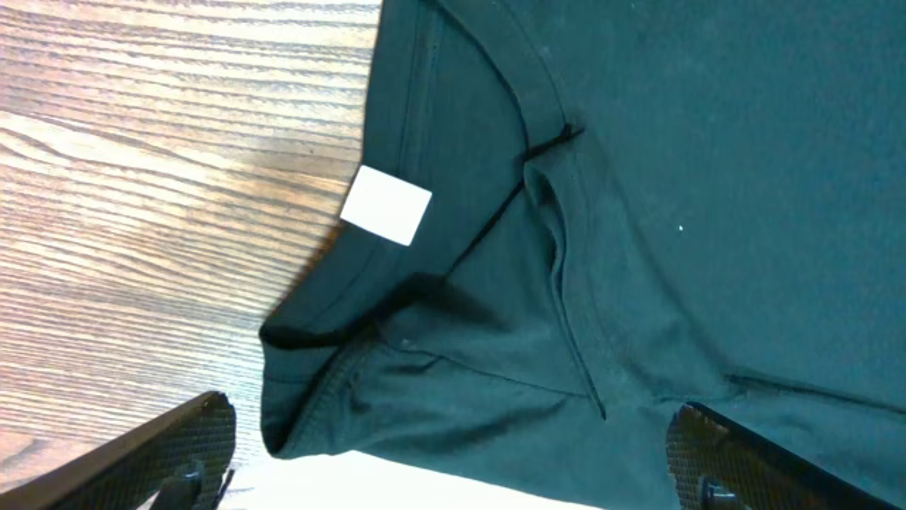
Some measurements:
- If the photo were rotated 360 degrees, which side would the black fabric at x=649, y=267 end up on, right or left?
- Right
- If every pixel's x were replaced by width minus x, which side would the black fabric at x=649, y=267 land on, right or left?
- Left
